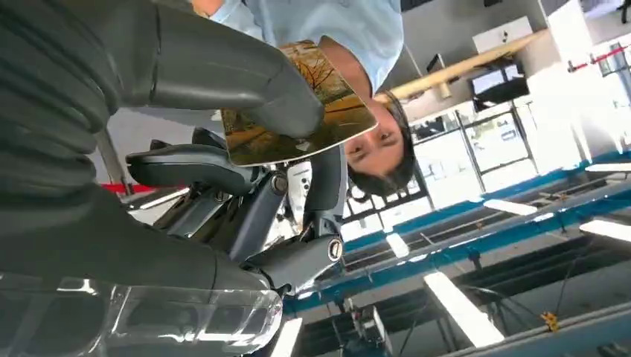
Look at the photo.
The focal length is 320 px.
Q1. What depth does the camera see the point at (321, 36) at, in cm? Just the number.
A1. 81

Q2. Along the viewing direction, how far away is the point at (330, 23), in cm? Just the number.
A2. 80

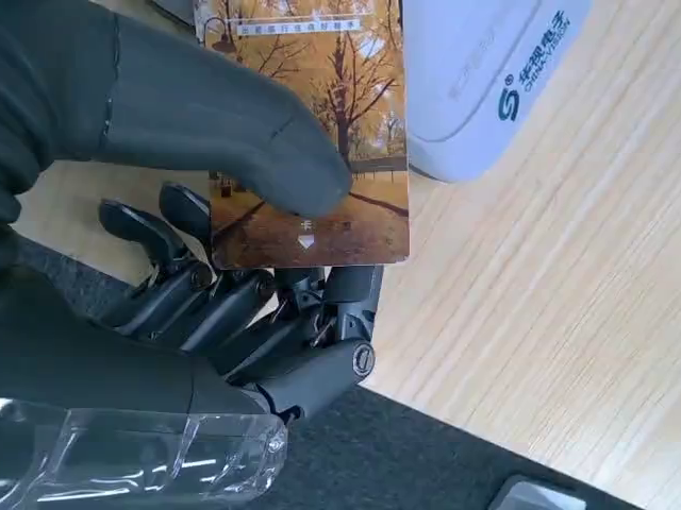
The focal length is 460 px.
Q3. What depth does the camera see the point at (422, 66) at, in cm? Just the number.
A3. 15

Q4. Along the viewing direction, how far away is the point at (136, 255), in cm? Just the number.
A4. 20

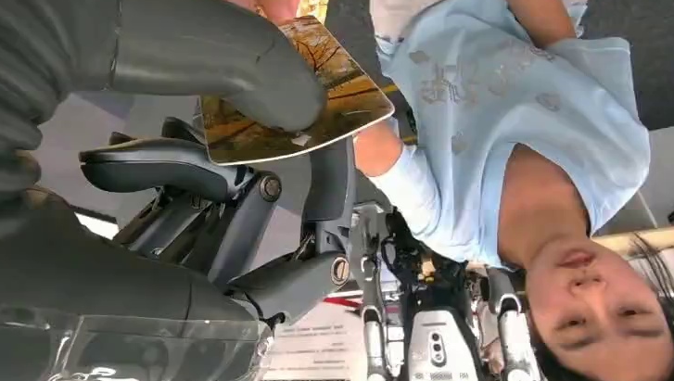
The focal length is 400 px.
Q5. What depth does the camera see the point at (370, 248) at, in cm? Just the number.
A5. 216

Q6. Along the viewing direction, how far away is the point at (422, 12), in cm? Just the number.
A6. 76

